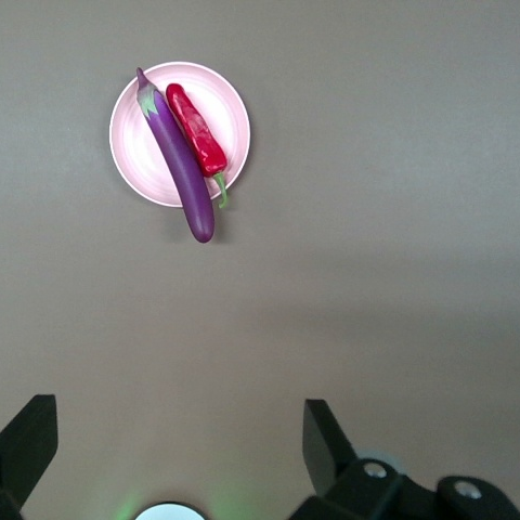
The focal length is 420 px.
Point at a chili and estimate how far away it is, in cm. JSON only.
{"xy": [198, 132], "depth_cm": 56.4}
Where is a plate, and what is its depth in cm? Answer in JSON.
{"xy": [129, 134], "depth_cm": 60.8}
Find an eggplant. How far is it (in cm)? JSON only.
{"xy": [179, 163], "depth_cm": 56.2}
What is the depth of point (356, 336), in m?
0.656
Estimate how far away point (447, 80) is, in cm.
59.2
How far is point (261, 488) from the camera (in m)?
0.705
